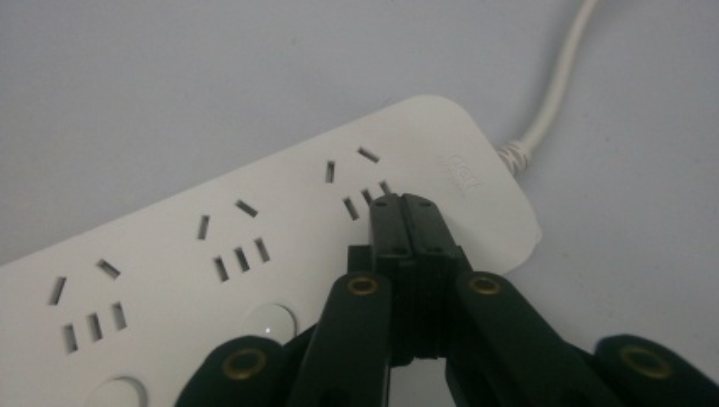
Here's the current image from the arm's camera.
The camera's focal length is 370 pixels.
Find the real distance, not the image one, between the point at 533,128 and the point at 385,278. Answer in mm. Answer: around 111 mm
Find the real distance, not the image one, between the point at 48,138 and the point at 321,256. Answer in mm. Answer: around 136 mm
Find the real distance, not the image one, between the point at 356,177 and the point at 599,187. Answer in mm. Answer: around 110 mm
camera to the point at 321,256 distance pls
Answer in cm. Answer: around 11.4 cm
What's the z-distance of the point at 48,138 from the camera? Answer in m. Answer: around 0.156 m
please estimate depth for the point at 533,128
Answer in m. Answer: around 0.150 m
